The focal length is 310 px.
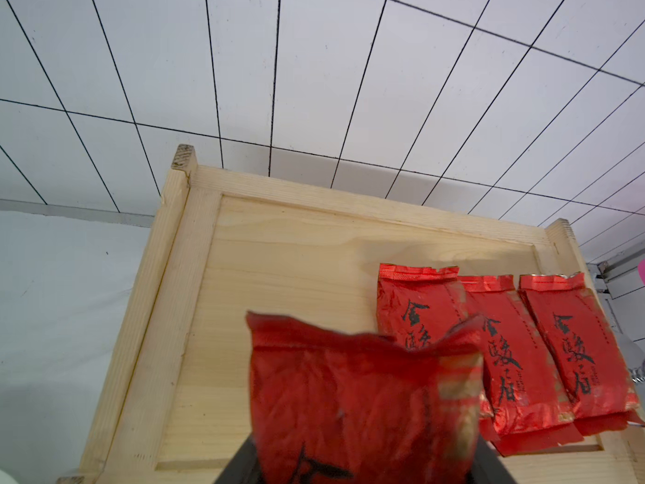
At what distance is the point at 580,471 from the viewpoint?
169 millimetres

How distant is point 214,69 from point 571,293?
1.109 ft

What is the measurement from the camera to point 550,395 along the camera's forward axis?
0.17 meters

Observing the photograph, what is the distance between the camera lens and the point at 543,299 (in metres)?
0.20

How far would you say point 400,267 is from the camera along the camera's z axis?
193mm

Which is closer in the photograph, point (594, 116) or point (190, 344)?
point (190, 344)

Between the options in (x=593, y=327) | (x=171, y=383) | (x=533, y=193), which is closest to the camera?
(x=171, y=383)

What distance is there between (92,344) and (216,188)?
0.837ft

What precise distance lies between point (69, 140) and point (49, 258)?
12.7 centimetres

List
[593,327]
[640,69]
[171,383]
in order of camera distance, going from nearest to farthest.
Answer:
1. [171,383]
2. [593,327]
3. [640,69]

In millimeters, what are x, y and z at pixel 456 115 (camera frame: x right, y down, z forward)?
(144, -126, 321)

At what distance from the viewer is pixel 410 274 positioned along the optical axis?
0.634ft

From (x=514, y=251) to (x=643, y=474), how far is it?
0.497ft

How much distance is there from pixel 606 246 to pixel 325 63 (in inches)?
23.24

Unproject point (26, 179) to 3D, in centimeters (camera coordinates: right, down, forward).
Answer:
(-34.4, -6.8, 40.2)

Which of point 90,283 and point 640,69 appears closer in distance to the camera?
point 640,69

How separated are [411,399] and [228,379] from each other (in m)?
0.13

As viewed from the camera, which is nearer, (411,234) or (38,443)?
(411,234)

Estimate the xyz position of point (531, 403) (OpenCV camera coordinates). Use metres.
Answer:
(0.118, 0.086, 0.165)

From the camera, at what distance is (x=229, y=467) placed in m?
0.07

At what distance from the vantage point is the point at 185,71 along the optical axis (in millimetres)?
292

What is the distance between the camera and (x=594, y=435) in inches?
7.22

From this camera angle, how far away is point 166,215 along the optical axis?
18.4 centimetres
